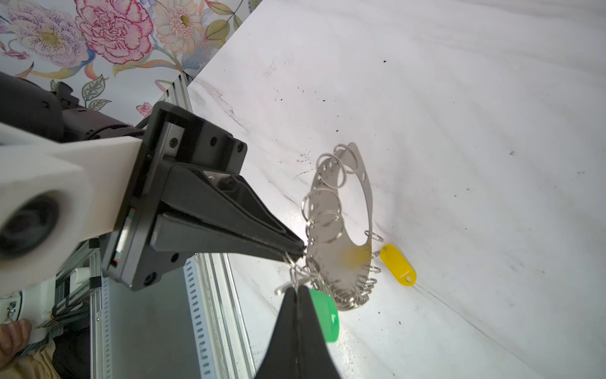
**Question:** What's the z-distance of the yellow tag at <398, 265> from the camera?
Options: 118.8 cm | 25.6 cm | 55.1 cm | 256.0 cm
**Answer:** 25.6 cm

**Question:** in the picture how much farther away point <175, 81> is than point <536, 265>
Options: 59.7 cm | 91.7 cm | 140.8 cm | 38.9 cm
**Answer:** 38.9 cm

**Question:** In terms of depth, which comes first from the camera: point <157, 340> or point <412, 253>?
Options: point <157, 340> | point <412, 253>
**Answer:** point <412, 253>

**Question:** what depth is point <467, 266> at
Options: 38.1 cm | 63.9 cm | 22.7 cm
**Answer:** 22.7 cm

